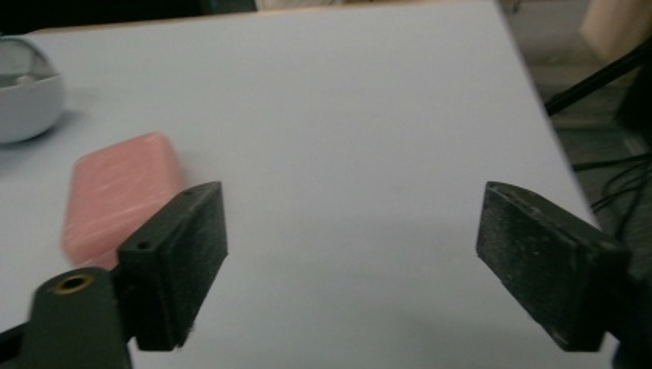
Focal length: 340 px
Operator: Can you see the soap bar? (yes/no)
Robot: yes
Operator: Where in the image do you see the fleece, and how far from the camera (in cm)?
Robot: No fleece in view, so I can't say.
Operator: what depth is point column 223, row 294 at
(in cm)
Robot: roughly 14.1 centimetres
